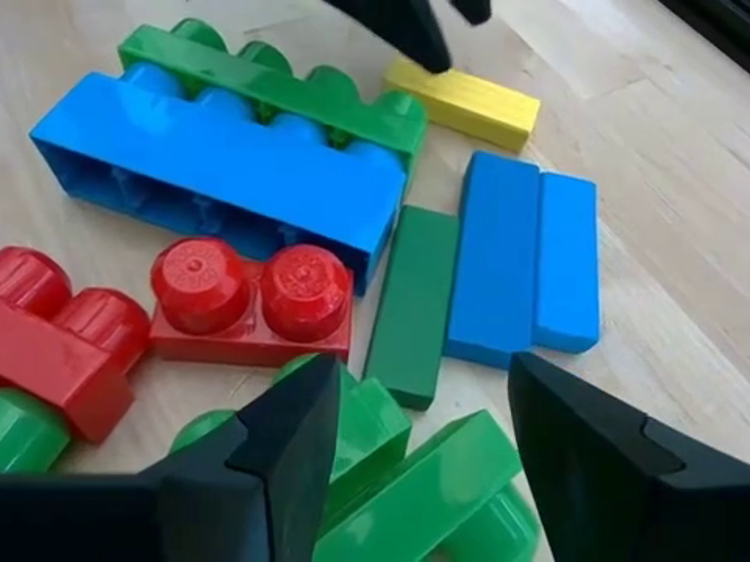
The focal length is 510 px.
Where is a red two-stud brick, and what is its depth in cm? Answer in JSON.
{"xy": [249, 297], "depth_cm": 16.0}
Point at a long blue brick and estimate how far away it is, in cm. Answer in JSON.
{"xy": [210, 174], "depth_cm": 17.3}
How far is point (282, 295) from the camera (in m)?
0.149
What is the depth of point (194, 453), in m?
0.064
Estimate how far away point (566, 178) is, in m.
0.215
